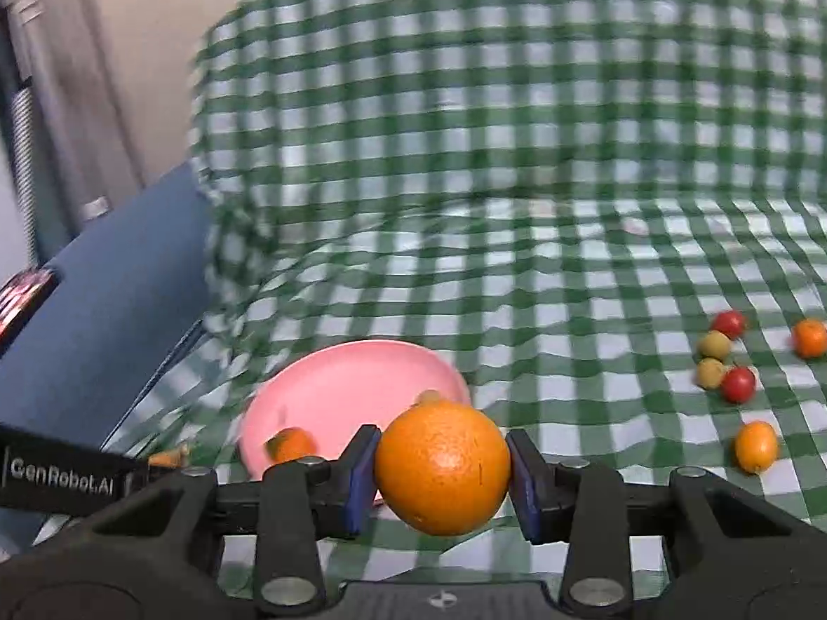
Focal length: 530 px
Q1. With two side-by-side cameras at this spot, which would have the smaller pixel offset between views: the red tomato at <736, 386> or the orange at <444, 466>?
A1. the red tomato

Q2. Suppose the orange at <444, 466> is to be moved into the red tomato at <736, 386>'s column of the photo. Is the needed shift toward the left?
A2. no

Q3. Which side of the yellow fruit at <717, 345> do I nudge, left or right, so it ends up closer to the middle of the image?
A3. right

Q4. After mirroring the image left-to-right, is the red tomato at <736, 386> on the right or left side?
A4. left

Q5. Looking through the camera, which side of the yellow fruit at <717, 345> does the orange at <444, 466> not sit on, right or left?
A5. right

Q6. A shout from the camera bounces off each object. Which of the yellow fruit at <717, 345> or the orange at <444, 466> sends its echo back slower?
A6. the yellow fruit

